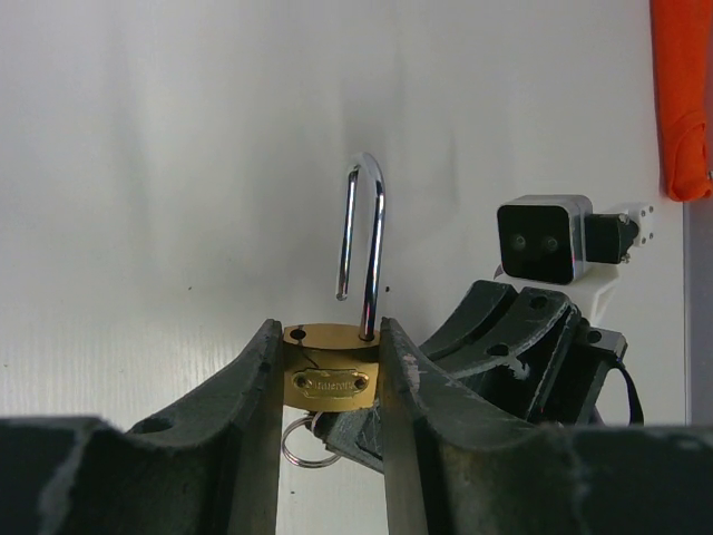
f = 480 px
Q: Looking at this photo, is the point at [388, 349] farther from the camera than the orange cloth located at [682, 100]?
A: no
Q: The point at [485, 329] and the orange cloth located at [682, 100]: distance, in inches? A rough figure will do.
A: 20in
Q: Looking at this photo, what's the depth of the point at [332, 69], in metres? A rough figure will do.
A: 0.35m
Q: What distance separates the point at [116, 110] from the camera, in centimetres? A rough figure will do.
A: 28cm
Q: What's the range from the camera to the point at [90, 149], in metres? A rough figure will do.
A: 0.27m
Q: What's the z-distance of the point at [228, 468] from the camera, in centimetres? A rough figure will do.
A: 7cm
